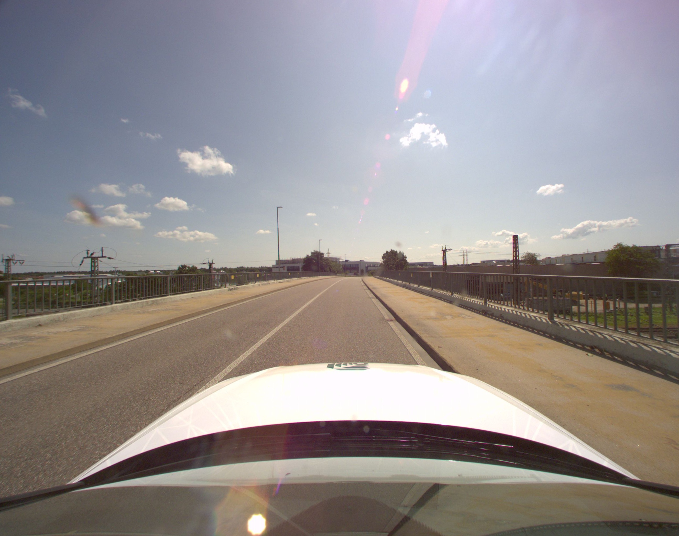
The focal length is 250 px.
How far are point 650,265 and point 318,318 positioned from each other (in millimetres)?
95170

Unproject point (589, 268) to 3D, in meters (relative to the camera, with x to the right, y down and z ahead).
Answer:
(68.81, 0.59, 71.37)

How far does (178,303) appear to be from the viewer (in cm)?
1031

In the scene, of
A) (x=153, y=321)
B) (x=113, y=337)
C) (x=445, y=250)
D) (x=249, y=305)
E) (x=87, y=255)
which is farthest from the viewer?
(x=445, y=250)

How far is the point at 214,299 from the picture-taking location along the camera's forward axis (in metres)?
11.6

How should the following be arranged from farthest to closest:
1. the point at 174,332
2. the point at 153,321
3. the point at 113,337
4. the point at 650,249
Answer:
the point at 650,249
the point at 153,321
the point at 174,332
the point at 113,337

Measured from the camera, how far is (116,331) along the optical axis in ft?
18.8

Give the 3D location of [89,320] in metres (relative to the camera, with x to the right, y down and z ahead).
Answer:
(-6.89, 1.46, 6.89)

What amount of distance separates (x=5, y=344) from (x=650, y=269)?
98255mm

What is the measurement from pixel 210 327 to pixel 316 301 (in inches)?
223

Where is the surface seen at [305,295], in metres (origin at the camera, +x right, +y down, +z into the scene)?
(-2.19, 1.65, 14.51)

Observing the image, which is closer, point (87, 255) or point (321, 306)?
point (321, 306)

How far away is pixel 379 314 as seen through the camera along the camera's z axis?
26.9 feet

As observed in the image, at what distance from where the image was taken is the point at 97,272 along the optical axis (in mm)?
25308

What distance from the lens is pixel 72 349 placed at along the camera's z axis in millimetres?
4613

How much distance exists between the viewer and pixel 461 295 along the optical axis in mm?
9296

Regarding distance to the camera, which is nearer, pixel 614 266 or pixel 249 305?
pixel 249 305

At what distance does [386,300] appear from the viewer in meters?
10.7

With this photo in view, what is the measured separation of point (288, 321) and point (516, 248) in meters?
28.1

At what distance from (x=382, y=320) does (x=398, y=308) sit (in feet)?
4.70

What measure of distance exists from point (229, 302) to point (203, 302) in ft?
3.25

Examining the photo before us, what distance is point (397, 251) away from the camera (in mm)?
78208

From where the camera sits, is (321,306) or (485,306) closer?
(485,306)
